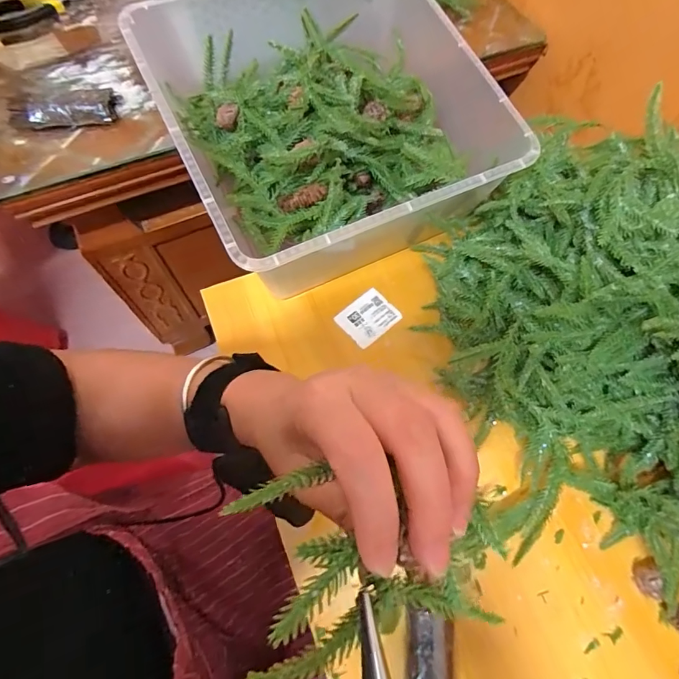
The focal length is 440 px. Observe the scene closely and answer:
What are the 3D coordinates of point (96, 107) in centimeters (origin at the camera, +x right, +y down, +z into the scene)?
(-29.2, -28.3, 54.7)

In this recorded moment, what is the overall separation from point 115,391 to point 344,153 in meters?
0.31

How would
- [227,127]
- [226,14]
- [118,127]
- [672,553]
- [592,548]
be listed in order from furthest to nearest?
[118,127] > [226,14] > [227,127] > [592,548] > [672,553]

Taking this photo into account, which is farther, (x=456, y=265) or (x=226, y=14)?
(x=226, y=14)

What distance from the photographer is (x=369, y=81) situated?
0.44 metres

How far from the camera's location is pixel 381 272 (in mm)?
495

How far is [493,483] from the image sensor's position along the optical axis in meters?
0.40

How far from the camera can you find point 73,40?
651 millimetres

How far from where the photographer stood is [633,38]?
1.807 ft

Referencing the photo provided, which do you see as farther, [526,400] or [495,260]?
[495,260]

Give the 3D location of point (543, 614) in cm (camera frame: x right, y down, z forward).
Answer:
(16.6, 22.0, 35.5)

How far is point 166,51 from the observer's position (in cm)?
55.8

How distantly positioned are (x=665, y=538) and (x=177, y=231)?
698mm

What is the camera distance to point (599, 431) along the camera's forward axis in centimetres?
36.5

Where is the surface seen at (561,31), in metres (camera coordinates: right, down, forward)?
(0.347, -0.480, 0.633)

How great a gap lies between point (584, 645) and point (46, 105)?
0.78m

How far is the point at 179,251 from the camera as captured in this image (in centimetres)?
72.7

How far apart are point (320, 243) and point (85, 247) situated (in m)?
0.46

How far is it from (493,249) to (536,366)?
0.12 metres

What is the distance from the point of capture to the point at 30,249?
118.2 centimetres

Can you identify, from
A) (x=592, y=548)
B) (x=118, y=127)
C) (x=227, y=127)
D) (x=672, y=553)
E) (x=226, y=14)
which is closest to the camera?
(x=672, y=553)

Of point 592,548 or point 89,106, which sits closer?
point 592,548

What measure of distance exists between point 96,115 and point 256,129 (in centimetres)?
25.4
